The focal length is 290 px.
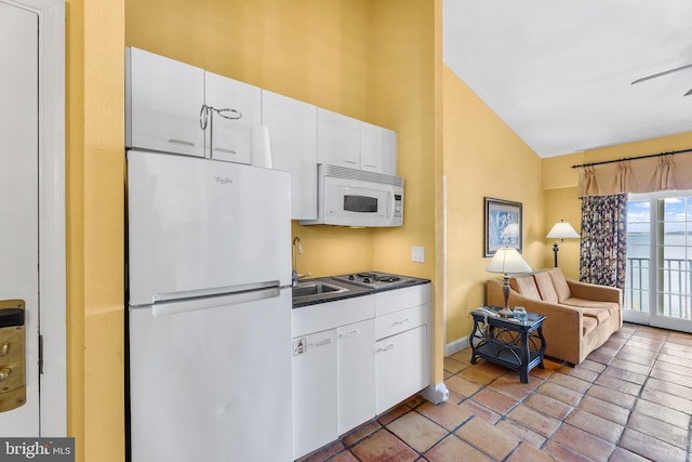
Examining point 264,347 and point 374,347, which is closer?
point 264,347

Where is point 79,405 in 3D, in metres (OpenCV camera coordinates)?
(-0.91, 0.59, 0.98)

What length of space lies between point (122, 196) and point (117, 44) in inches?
21.6

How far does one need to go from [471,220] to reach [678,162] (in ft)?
9.26

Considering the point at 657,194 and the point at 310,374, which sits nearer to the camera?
the point at 310,374

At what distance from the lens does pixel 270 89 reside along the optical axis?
2189 millimetres

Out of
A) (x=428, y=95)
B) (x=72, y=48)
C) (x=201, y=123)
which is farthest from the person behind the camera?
(x=428, y=95)

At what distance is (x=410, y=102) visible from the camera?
2.43 m

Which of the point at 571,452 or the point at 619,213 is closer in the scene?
the point at 571,452

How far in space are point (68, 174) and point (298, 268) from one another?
1.51m

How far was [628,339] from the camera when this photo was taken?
3.63 metres

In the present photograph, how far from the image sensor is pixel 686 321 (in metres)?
3.79

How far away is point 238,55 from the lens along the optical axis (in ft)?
6.64

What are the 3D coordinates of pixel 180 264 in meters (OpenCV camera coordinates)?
(-0.66, 0.13, 1.13)

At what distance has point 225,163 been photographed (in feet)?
4.05

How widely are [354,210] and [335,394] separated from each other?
1.23 metres

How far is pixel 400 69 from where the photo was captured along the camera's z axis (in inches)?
99.2

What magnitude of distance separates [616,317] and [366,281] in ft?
12.4

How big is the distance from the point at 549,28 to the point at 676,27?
0.95 meters

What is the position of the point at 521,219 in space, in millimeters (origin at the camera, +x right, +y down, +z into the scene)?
(2656, -180, 4320)

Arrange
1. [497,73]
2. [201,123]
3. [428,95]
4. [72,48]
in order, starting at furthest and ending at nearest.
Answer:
[497,73] → [428,95] → [201,123] → [72,48]

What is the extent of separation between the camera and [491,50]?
2891 millimetres

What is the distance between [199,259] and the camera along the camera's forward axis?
3.84ft
